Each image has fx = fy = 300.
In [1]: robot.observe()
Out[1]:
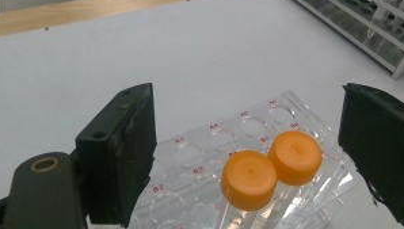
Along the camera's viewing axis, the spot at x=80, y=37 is 369 millimetres out.
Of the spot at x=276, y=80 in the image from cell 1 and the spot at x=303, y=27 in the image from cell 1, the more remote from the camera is the spot at x=303, y=27 in the image from cell 1.
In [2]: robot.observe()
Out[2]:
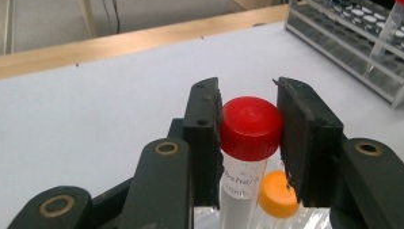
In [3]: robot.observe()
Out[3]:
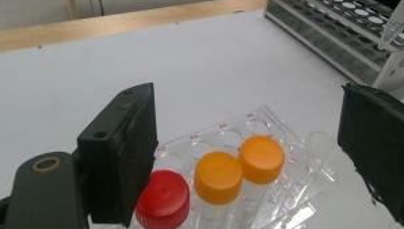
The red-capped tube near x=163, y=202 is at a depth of 107 millimetres.
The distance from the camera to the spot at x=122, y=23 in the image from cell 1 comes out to 394 millimetres.
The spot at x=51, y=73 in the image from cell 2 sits 403 millimetres from the camera.
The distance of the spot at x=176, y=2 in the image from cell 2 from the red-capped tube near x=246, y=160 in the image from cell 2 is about 2366 millimetres.
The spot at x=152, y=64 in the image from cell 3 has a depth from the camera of 385 millimetres.
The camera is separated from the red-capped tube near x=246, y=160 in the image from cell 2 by 100 millimetres.
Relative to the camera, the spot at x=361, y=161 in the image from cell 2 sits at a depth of 65 millimetres.
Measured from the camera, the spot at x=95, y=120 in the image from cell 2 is 343 millimetres away.
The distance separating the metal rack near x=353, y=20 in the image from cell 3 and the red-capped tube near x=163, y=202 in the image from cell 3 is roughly 360 millimetres.
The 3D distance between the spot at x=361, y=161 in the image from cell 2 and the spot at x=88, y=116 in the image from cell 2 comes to 328 millimetres.
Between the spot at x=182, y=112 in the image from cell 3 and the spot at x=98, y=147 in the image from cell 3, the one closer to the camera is the spot at x=98, y=147 in the image from cell 3.
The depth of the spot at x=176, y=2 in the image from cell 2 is 2278 millimetres.
